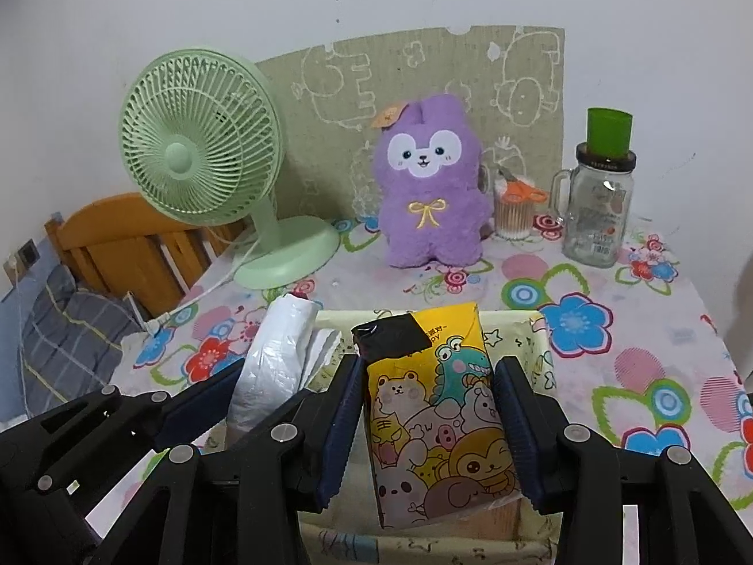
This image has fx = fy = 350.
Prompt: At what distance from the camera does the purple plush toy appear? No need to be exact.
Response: 40 cm.

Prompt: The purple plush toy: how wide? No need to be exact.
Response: 12 cm.

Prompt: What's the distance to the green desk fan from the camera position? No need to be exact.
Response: 27 cm.

